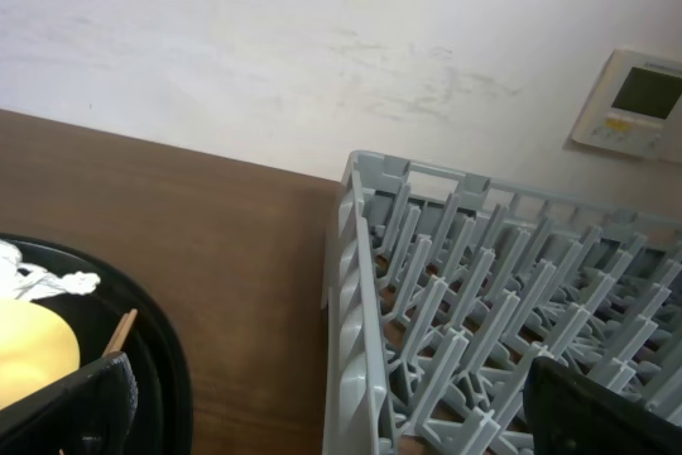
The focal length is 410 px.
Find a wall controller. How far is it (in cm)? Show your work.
Pixel: (649, 119)
Endpoints: (648, 159), (670, 61)
Size in pixels = sqrt((670 - 648)^2 + (159 - 61)^2) = 100 px
Real size ≈ 13.0 cm
Depth = focal length * real size / size in pixels = 410 * 13.0 / 100 = 53.3 cm
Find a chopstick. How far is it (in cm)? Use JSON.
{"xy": [126, 320], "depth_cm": 29.7}
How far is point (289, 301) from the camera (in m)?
0.370
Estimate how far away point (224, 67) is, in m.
0.552
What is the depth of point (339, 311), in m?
0.271
